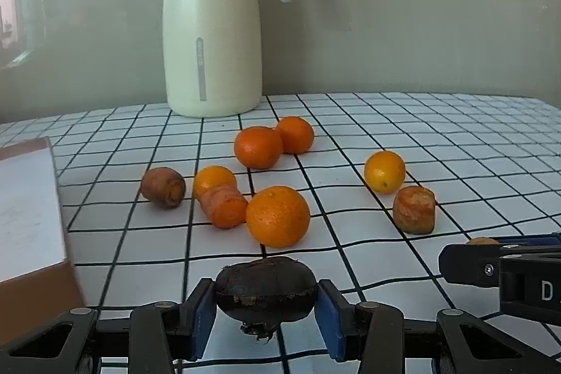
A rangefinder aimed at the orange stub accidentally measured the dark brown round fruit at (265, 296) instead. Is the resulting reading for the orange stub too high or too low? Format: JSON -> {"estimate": "too low"}
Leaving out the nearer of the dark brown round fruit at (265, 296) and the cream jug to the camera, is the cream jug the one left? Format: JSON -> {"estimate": "yes"}
